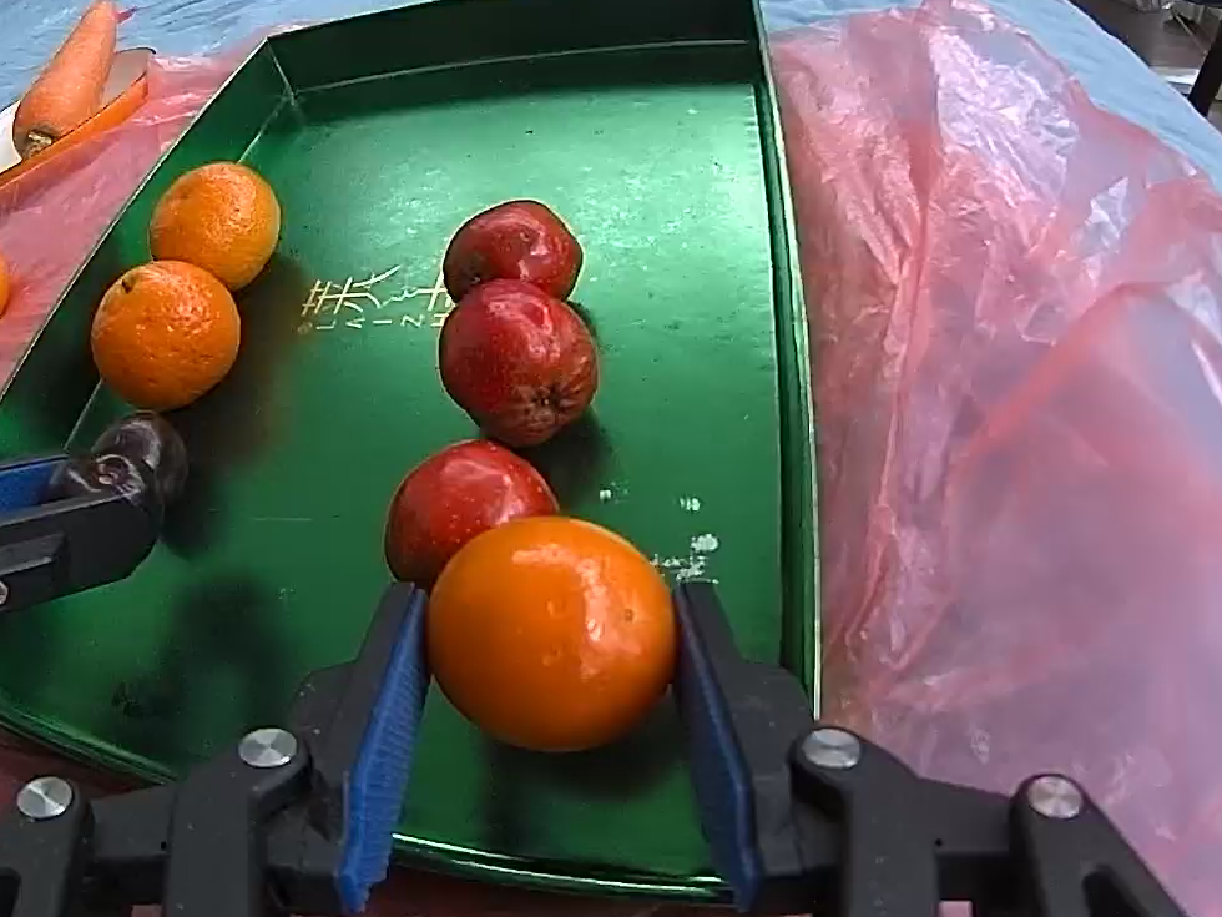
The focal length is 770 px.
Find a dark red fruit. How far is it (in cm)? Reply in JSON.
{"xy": [518, 357], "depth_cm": 15.5}
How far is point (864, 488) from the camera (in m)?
0.145
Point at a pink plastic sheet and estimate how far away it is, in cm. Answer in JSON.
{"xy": [1120, 554], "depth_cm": 10.4}
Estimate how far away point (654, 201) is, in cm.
22.2
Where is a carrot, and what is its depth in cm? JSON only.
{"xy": [67, 92], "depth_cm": 35.1}
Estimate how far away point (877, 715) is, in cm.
11.6
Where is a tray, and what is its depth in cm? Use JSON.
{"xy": [621, 104], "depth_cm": 26.2}
